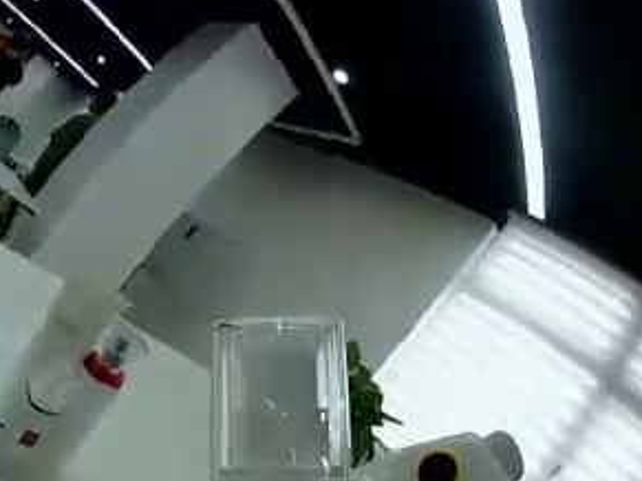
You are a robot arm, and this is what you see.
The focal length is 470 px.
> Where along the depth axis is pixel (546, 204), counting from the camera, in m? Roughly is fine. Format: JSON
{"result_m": 2.5}
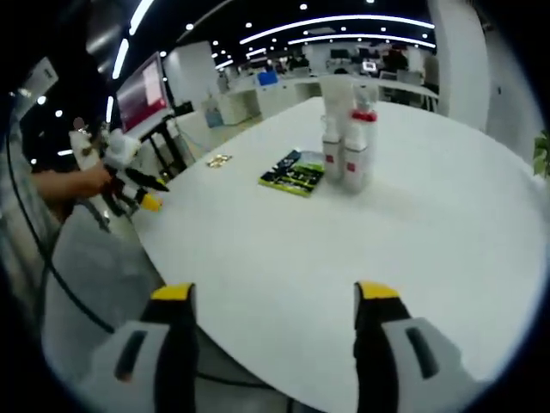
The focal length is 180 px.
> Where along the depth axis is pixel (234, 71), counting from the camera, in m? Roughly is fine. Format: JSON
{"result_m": 4.4}
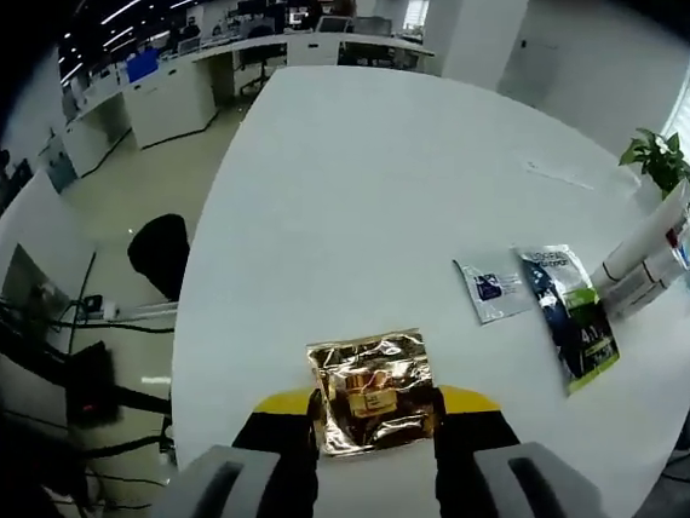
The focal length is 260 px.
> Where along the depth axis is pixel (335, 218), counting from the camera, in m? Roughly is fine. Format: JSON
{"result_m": 0.2}
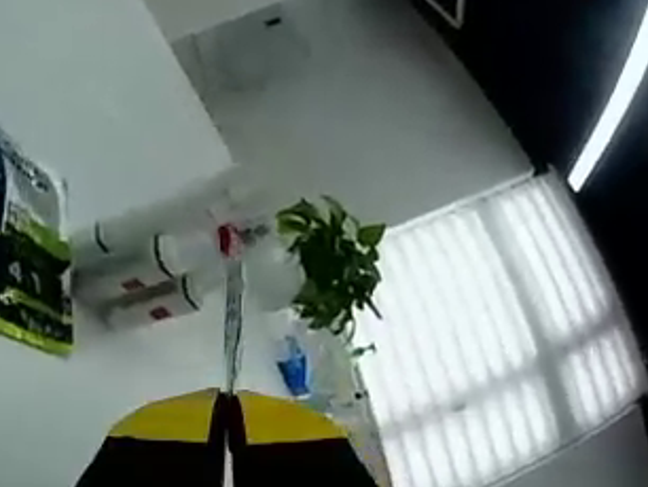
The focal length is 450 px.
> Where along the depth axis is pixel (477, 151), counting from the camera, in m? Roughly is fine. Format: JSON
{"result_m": 2.9}
